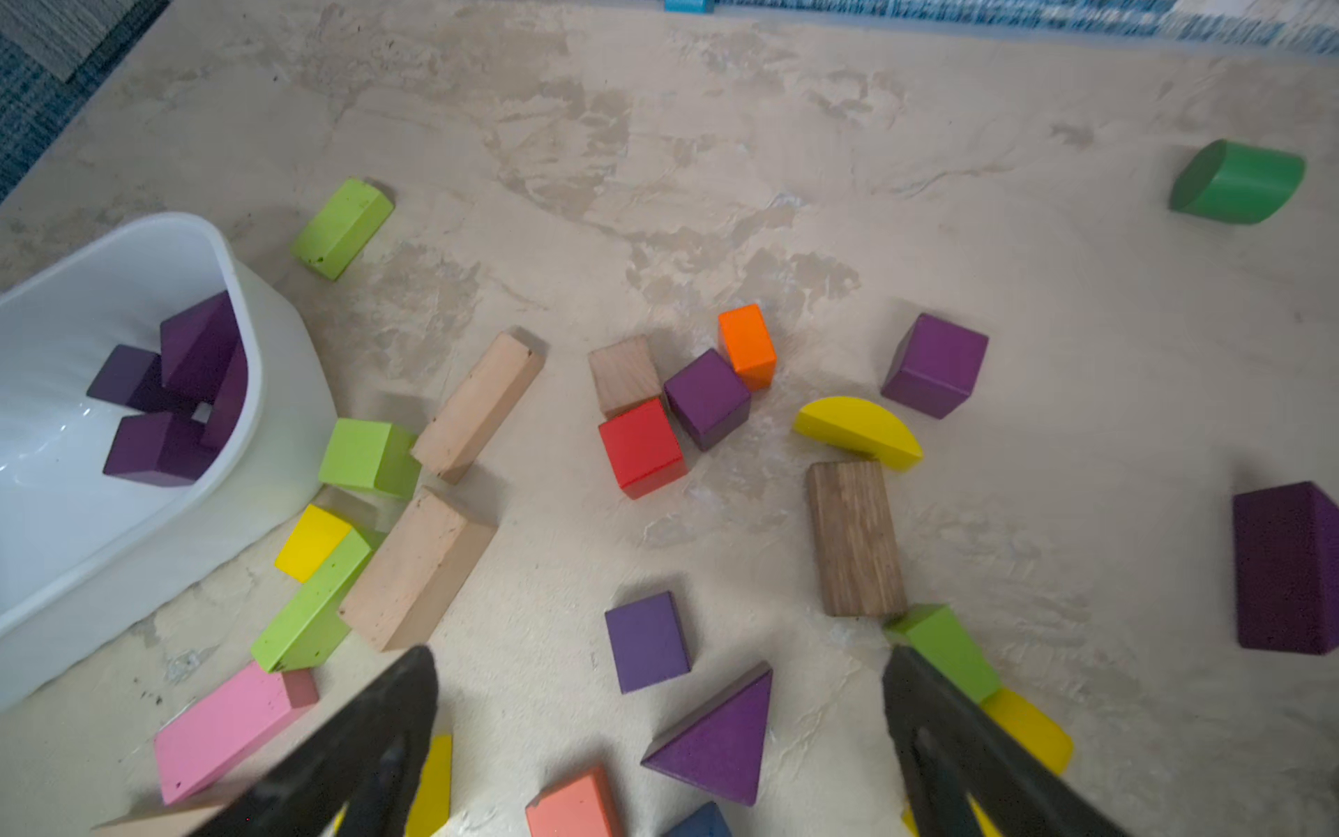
**Question:** Does the purple cube measure less than 6 cm from side to side? (Y/N)
**Answer:** Y

**Question:** How far away does the purple wedge sit from the point where this was shot? Roughly is fine.
**Answer:** 17 cm

**Question:** How far is the purple cube located at (646, 642) from the purple wedge located at (717, 740)? Roughly is fine.
**Answer:** 4 cm

**Question:** Depth estimate for the purple cube, please. Roughly is fine.
**Answer:** 20 cm

